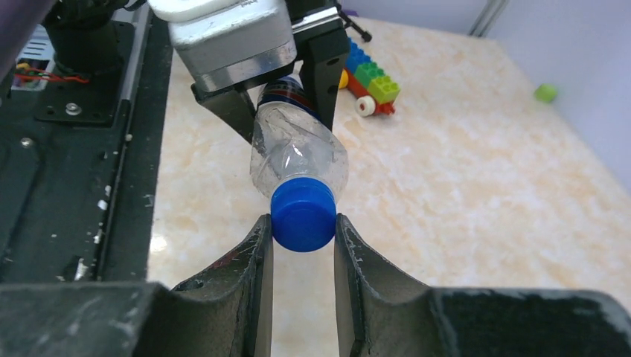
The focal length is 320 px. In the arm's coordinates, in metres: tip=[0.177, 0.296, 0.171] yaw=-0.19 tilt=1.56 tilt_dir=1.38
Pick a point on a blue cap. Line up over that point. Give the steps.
Blue cap: at (303, 202)
Where the gripper would land: (307, 225)
Offset right in the picture ~ -0.006 m
Offset up in the picture ~ 0.001 m
Picture right, in the arm's axes = (cos(yaw), sin(yaw)) = (cos(-0.19), sin(-0.19)) = (0.982, -0.189)
Picture up, in the arm's axes = (-sin(yaw), cos(yaw)) = (0.189, 0.982)
Move = offset right * picture right + offset up * picture up = -0.006 * (0.982, -0.189) + 0.001 * (0.189, 0.982) = (-0.006, 0.002) m
Goal = tip + move = (0.177, 0.296) + (-0.006, 0.002) = (0.171, 0.298) m
Distance to move = sqrt((-0.006)**2 + 0.002**2) = 0.006 m
Lined up before moving (within 0.02 m)? 0.006 < 0.02, so yes
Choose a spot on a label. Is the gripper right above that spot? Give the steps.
Label: at (283, 89)
Where the gripper would land: (307, 225)
Offset right in the picture ~ -0.018 m
Offset up in the picture ~ 0.098 m
Picture right, in the arm's axes = (cos(yaw), sin(yaw)) = (cos(-0.19), sin(-0.19)) = (0.982, -0.189)
Picture up, in the arm's axes = (-sin(yaw), cos(yaw)) = (0.189, 0.982)
Move = offset right * picture right + offset up * picture up = -0.018 * (0.982, -0.189) + 0.098 * (0.189, 0.982) = (0.001, 0.100) m
Goal = tip + move = (0.177, 0.296) + (0.001, 0.100) = (0.178, 0.396) m
Distance to move = sqrt(0.001**2 + 0.100**2) = 0.100 m
Lined up (within 0.02 m)? 0.100 >= 0.02, so no
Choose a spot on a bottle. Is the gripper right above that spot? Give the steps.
Bottle: at (298, 163)
Where the gripper would land: (307, 225)
Offset right in the picture ~ -0.007 m
Offset up in the picture ~ 0.032 m
Picture right, in the arm's axes = (cos(yaw), sin(yaw)) = (cos(-0.19), sin(-0.19)) = (0.982, -0.189)
Picture up, in the arm's axes = (-sin(yaw), cos(yaw)) = (0.189, 0.982)
Move = offset right * picture right + offset up * picture up = -0.007 * (0.982, -0.189) + 0.032 * (0.189, 0.982) = (-0.001, 0.033) m
Goal = tip + move = (0.177, 0.296) + (-0.001, 0.033) = (0.176, 0.329) m
Distance to move = sqrt((-0.001)**2 + 0.033**2) = 0.033 m
Lined up (within 0.02 m)? 0.033 >= 0.02, so no
